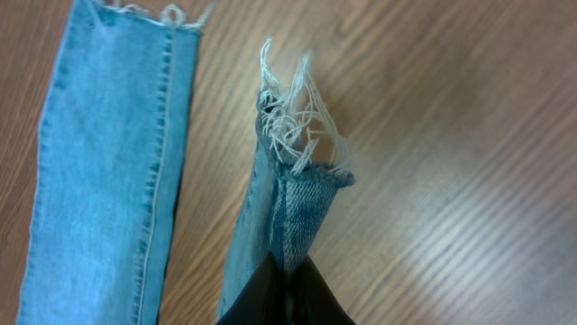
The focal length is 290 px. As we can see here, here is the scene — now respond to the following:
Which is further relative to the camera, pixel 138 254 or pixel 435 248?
pixel 138 254

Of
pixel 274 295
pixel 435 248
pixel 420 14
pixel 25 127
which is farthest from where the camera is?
pixel 25 127

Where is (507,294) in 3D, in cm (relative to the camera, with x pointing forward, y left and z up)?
(26.9, -20.6, -12.4)

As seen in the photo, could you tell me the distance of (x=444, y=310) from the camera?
0.283 m

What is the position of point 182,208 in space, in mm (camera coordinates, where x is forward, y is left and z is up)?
(301, 107, -49)

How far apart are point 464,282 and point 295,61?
0.838 ft

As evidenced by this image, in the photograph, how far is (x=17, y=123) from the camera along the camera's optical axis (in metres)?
0.308

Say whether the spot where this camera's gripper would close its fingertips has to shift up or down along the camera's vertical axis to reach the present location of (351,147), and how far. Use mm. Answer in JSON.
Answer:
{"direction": "up", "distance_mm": 47}

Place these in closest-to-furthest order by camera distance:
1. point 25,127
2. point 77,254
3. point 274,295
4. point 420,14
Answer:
point 274,295, point 420,14, point 25,127, point 77,254

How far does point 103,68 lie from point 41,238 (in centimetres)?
22.6

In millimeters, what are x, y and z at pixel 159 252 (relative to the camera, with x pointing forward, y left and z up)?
(319, 139, -100)

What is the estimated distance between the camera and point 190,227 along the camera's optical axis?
0.306 meters

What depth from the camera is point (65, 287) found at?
35.7 centimetres

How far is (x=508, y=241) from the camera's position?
25.6 cm

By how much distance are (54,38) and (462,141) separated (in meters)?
0.383

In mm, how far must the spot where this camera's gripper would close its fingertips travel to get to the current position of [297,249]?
14

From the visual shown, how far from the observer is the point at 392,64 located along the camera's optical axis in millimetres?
235

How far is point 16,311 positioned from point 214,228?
0.316 m

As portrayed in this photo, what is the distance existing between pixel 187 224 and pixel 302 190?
0.252 m

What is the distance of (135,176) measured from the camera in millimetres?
297

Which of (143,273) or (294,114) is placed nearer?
(294,114)

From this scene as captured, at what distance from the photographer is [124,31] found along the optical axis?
26.1 centimetres

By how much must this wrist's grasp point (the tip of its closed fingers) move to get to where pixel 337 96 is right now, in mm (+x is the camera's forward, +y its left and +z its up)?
(154, -44, 90)

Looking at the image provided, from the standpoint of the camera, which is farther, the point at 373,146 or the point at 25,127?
the point at 25,127

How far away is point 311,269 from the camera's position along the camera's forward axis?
0.078 metres

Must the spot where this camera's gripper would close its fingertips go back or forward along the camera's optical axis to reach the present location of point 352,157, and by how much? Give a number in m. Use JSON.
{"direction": "forward", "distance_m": 0.165}

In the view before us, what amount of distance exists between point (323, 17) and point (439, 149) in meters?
0.146
